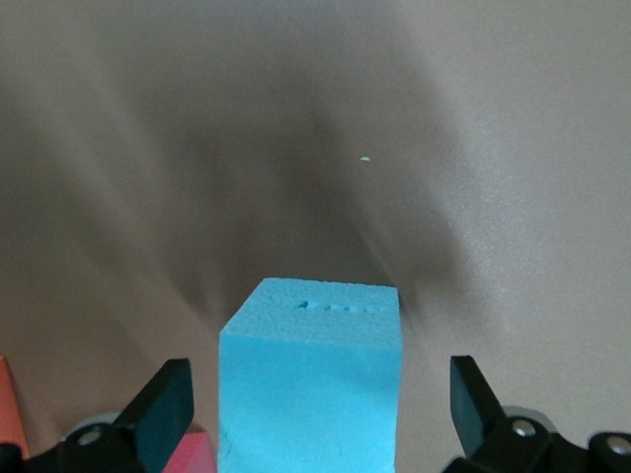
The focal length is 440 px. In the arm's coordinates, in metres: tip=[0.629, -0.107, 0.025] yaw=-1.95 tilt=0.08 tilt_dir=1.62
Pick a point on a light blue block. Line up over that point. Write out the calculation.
Light blue block: at (308, 377)
Going straight down, the gripper lands at: (322, 362)
Error right in the image ~ 0.000 m
Error up in the image ~ 0.013 m (as if seen from straight overhead; perspective puts the point's pixel below the landing spot)
Image right, in the arm's axes = (cos(yaw), sin(yaw)) = (cos(-1.95), sin(-1.95)) = (-0.370, -0.929)
Image up, in the arm's axes = (-sin(yaw), cos(yaw)) = (0.929, -0.370)
Move = error right * image right + error up * image up = 0.000 * (-0.370, -0.929) + 0.013 * (0.929, -0.370) = (0.012, -0.005) m
Target = tip + move = (0.629, -0.107) + (0.012, -0.005) = (0.641, -0.112) m
Length of the move = sqrt(0.012**2 + (-0.005)**2) = 0.013 m
Lined up already (within 0.02 m)? 0.013 < 0.02, so yes
